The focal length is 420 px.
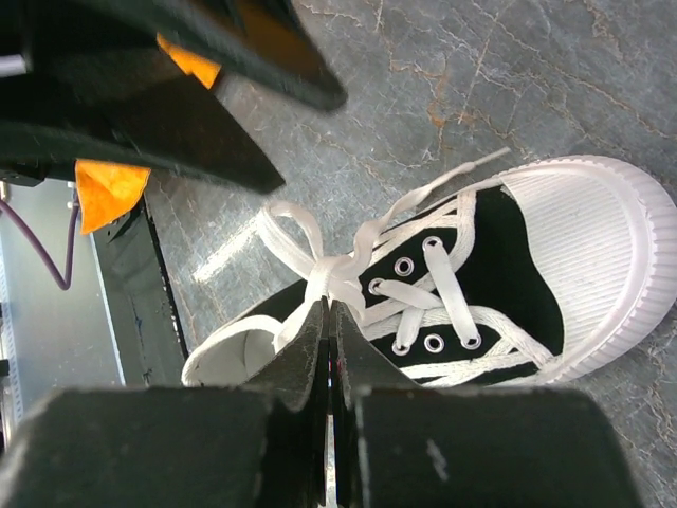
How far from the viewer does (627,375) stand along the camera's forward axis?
18.0 cm

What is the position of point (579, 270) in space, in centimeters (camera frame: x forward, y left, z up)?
(15.9, -9.4, -0.6)

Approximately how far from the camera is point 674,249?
14.8 centimetres

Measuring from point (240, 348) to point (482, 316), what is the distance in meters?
0.16

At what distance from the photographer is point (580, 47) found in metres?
0.19

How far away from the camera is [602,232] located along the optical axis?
15.4cm

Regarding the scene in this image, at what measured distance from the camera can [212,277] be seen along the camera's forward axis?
36.5 centimetres

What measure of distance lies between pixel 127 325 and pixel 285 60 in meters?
0.42

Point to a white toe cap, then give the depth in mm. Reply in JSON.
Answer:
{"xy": [608, 254], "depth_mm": 153}

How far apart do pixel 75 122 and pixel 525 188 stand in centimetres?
16.7

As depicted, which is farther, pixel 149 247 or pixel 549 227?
pixel 149 247

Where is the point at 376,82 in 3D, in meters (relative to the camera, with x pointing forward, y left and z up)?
(0.264, -0.025, 0.110)

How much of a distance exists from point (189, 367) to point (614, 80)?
254 mm

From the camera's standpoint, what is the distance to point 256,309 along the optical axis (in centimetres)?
22.9

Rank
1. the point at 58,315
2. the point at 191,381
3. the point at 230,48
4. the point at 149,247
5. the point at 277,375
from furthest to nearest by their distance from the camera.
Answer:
1. the point at 58,315
2. the point at 149,247
3. the point at 191,381
4. the point at 230,48
5. the point at 277,375

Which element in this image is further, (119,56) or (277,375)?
(119,56)

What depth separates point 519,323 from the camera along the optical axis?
0.556 feet

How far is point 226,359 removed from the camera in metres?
0.26
